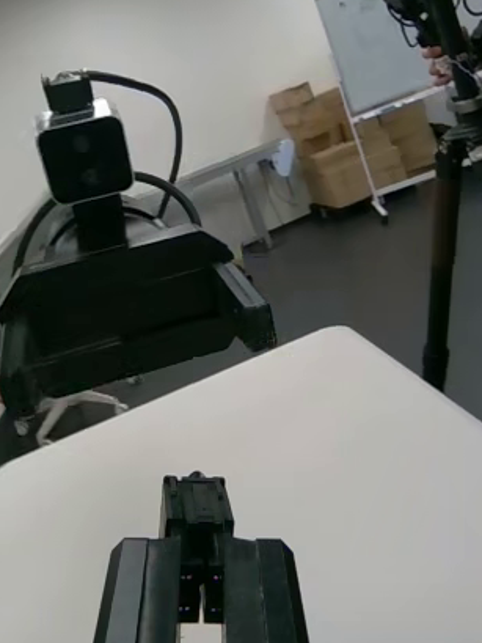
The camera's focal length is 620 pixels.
1. Distance, the spot at pixel (233, 370) to the spot at pixel (432, 376)? Answer in cm.
41.3cm
2. Which of the spot at pixel (91, 266) and the spot at pixel (24, 483) is at the front, depth-wise?
The spot at pixel (91, 266)
3. Need the closer of the spot at pixel (219, 197) and the spot at pixel (407, 334) to the camera.
The spot at pixel (407, 334)
